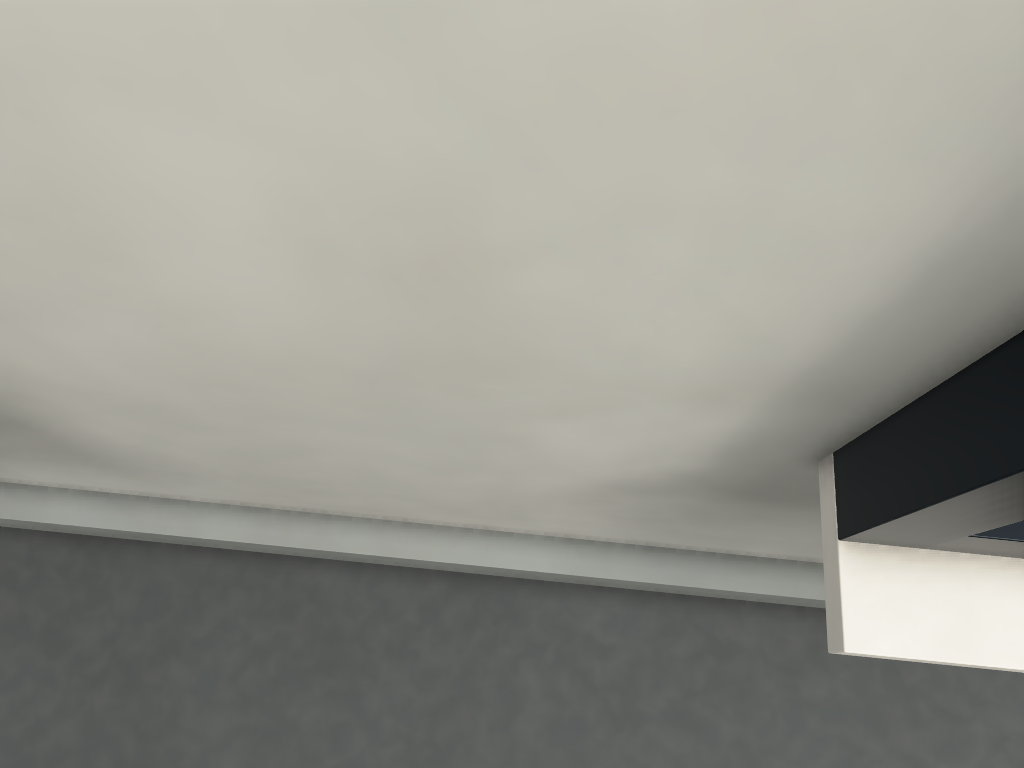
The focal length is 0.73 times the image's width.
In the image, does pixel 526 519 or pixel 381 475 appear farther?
pixel 526 519

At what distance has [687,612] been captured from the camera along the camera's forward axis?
1.55 meters

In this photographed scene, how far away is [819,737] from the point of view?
4.834 feet

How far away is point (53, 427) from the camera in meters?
1.04

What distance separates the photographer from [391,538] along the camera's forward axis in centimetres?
146.1

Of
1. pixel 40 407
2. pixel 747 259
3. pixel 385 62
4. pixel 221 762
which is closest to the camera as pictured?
pixel 385 62

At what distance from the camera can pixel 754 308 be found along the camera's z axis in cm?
53.4

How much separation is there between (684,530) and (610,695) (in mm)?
425

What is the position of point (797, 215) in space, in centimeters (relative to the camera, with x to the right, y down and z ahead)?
(16.1, -9.5, 42.7)

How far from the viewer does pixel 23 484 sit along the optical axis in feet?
4.86

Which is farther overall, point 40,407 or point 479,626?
point 479,626

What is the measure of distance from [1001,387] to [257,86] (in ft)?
1.74

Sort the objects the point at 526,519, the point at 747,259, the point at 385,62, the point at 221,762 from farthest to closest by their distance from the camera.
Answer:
1. the point at 221,762
2. the point at 526,519
3. the point at 747,259
4. the point at 385,62

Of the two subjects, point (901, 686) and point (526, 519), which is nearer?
point (526, 519)

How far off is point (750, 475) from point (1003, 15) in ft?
2.29

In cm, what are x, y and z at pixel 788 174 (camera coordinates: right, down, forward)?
(14.4, -10.9, 39.5)

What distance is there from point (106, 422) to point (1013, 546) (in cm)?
105.4

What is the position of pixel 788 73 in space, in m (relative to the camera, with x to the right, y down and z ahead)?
(0.121, -0.136, 0.331)

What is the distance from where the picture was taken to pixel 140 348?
0.72m

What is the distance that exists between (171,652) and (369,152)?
1.41m

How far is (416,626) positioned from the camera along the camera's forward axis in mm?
1528

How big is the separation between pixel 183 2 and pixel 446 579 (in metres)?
1.36

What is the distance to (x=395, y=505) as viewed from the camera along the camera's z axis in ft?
4.36
